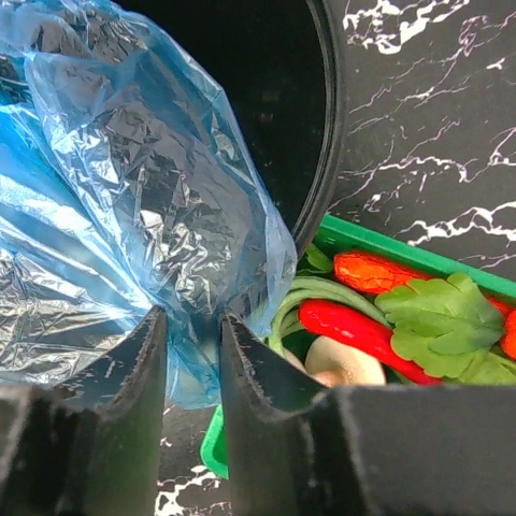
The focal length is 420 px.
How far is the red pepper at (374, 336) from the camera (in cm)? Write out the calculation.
Physical size ≈ 2.6 cm
Endpoints: (366, 353), (380, 325)
Size in pixels = √((380 - 366)² + (353 - 325)²) = 31 px
Depth = focal length × physical size / size in pixels = 420 × 2.6 / 31 = 35.2 cm
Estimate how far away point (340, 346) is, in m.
0.364
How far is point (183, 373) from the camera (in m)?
0.151
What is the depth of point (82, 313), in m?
0.170
